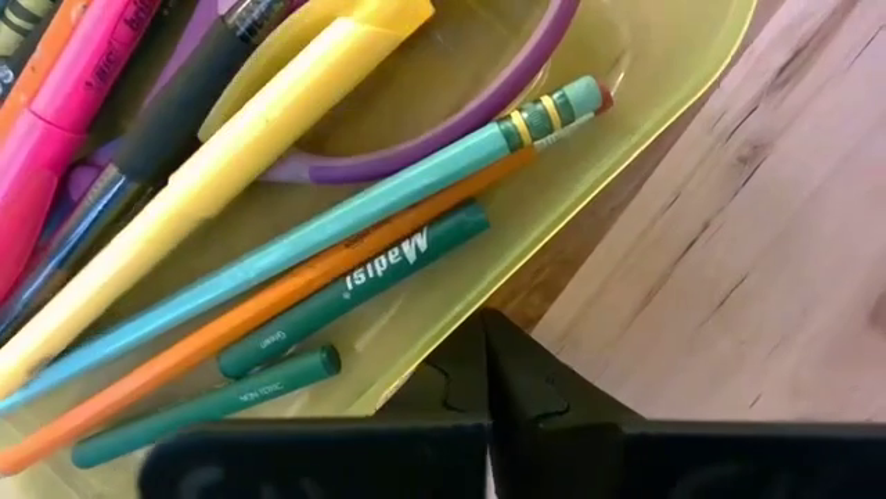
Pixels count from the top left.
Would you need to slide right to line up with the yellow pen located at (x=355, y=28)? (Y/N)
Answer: N
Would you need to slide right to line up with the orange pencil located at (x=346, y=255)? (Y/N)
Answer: N
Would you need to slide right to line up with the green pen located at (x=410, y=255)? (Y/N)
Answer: N
